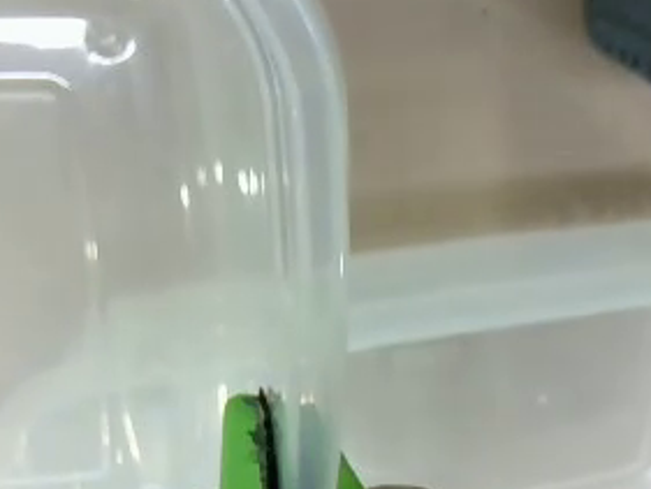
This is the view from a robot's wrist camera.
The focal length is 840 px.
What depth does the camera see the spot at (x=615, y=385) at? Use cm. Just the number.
39
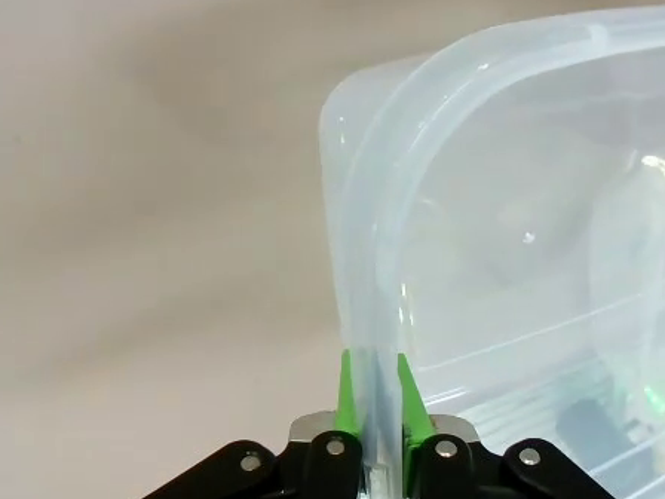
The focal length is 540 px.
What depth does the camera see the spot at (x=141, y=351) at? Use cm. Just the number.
36
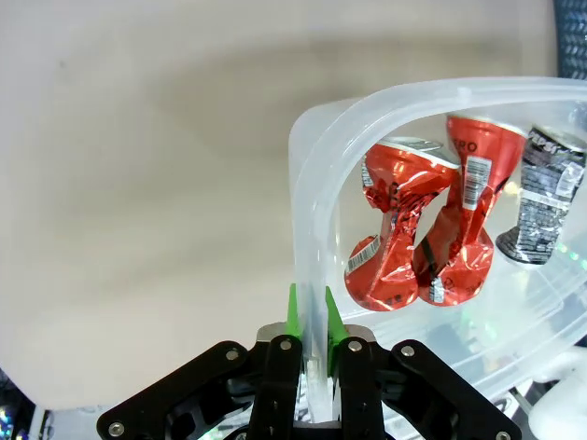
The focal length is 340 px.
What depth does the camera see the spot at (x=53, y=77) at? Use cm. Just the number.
23
